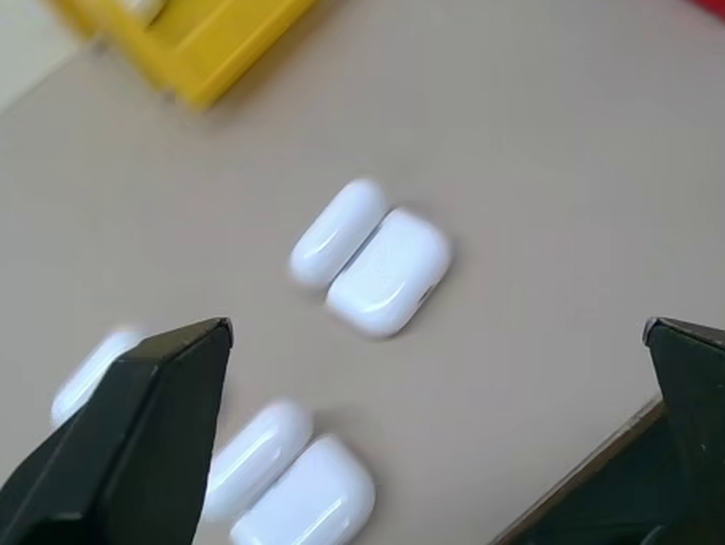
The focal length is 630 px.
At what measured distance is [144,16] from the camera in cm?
37.7

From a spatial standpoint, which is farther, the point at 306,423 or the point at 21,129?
the point at 21,129

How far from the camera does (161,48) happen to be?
0.294m

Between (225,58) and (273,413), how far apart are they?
0.583ft

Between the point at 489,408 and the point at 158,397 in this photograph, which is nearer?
the point at 158,397

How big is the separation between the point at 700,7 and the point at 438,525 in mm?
243

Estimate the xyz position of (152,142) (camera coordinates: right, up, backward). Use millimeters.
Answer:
(-110, 67, -333)

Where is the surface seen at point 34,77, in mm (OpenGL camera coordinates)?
(-202, 120, -395)

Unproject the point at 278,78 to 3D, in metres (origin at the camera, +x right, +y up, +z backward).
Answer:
(-0.043, 0.098, -0.324)

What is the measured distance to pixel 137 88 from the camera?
36.0cm

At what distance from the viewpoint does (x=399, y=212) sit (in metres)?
0.251

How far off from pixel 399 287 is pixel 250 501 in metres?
0.094

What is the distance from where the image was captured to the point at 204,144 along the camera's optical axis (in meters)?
0.319

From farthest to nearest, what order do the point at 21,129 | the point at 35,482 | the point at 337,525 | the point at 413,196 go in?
the point at 21,129 > the point at 413,196 > the point at 337,525 > the point at 35,482

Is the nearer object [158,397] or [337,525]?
[158,397]

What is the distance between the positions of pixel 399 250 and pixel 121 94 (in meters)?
0.214

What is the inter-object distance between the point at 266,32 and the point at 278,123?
0.150 feet

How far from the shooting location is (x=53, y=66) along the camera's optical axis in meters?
0.394

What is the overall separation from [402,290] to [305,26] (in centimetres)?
17.6

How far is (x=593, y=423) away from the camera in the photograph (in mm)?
206

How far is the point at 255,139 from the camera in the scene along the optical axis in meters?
0.309

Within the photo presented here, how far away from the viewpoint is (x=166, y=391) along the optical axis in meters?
0.074

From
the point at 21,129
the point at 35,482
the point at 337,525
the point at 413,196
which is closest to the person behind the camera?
the point at 35,482
